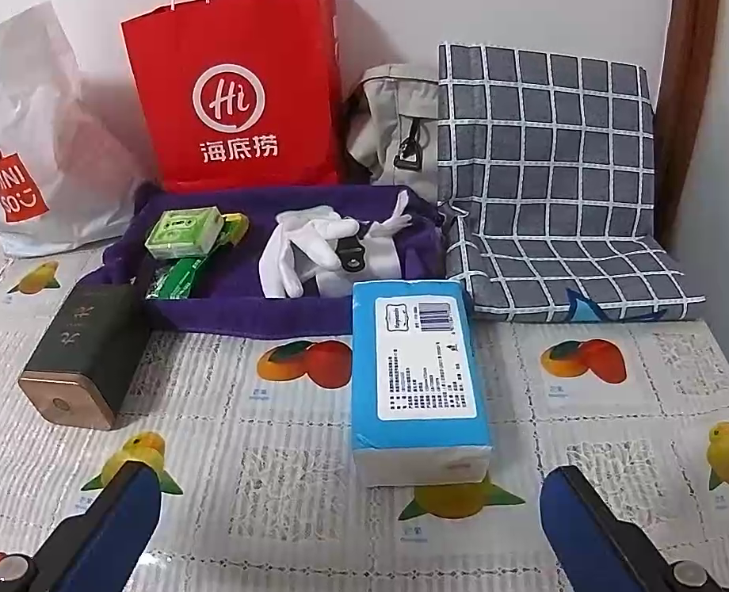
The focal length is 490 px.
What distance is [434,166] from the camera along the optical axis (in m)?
0.555

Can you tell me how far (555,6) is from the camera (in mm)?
541

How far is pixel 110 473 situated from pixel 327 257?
0.263m

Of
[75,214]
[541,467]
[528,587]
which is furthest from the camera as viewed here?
[75,214]

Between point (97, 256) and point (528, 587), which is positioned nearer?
point (528, 587)

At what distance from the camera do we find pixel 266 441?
0.361m

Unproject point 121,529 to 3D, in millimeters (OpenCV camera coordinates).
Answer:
(-50, 47, 83)

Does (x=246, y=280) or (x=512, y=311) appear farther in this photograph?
(x=246, y=280)

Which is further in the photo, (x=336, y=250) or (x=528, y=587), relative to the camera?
(x=336, y=250)

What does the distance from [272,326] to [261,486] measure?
0.506 ft

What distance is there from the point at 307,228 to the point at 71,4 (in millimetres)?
513

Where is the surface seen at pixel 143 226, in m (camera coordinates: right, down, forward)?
(-0.270, -0.089, 0.552)

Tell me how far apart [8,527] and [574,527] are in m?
0.412

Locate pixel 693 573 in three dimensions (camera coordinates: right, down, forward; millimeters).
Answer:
(59, 47, 61)

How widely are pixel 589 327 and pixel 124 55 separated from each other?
685 millimetres

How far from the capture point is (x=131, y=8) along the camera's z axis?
53.2cm

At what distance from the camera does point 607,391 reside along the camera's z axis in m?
0.378

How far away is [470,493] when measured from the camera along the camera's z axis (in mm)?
319

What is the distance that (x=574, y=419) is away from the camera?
360mm

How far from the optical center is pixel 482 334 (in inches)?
17.15

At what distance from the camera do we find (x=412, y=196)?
55.1cm

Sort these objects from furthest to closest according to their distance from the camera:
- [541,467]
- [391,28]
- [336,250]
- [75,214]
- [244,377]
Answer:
[391,28]
[75,214]
[336,250]
[244,377]
[541,467]

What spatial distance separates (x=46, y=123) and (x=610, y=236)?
0.667 meters
